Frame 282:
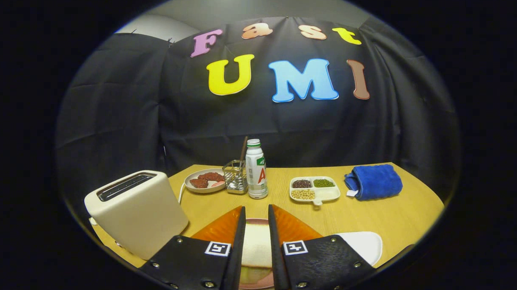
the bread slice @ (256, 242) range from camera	217 mm
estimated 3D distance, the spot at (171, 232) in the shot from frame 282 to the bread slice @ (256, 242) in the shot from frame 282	191 mm
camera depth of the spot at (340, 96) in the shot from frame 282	643 mm
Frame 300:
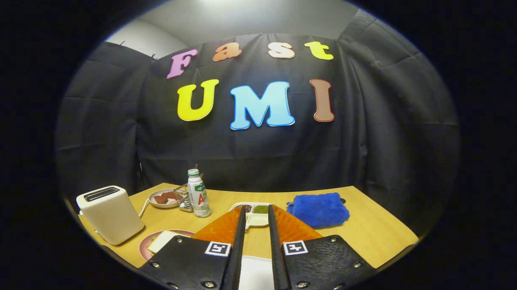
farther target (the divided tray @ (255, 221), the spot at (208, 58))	The spot at (208, 58)
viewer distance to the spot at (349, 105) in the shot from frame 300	715 mm
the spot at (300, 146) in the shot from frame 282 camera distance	730 mm
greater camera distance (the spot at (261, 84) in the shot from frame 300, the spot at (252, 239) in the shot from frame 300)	The spot at (261, 84) in the shot from frame 300
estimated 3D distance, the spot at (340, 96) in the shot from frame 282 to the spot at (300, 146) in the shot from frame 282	406 mm
